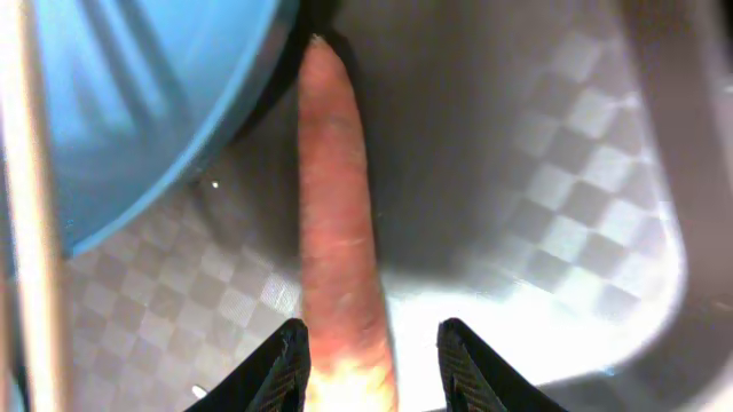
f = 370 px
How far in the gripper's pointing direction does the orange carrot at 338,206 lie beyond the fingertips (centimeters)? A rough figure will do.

Approx. 2cm

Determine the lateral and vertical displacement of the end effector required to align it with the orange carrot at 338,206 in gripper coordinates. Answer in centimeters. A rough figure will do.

1cm to the left, then 3cm up

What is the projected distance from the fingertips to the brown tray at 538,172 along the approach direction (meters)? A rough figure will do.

Approx. 0.04m

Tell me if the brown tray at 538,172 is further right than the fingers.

Yes

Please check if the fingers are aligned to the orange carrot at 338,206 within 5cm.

Yes

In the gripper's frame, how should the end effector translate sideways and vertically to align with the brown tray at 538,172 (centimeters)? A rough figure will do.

5cm to the right, then 3cm up

